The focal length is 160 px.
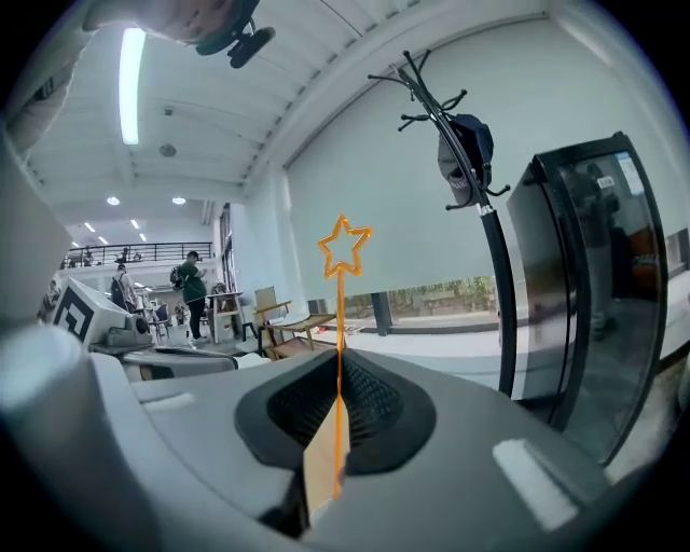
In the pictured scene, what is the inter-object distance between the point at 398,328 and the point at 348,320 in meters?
0.551

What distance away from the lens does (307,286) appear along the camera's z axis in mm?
1697

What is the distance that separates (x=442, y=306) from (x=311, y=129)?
2.112 metres

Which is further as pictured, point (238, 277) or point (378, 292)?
point (238, 277)

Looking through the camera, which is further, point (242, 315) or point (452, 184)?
point (242, 315)

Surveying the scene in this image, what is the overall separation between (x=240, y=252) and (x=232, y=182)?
124.8 cm

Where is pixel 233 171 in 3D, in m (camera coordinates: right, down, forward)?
(-1.678, -1.471, 2.003)

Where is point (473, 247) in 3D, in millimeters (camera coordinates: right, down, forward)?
(705, -110, 734)

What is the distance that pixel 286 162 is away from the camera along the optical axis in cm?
185.8

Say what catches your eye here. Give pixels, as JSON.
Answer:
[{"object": "thin orange star stick", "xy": [340, 323]}]

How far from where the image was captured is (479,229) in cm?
70.7

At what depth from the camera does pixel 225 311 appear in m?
2.207

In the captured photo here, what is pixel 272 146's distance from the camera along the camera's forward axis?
1605 mm

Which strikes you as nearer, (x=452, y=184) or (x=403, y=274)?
(x=452, y=184)

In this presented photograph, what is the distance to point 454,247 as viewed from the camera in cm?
80.4

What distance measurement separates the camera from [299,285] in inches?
68.66

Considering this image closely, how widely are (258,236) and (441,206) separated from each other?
7.081 feet

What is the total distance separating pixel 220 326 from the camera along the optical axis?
6.716 ft
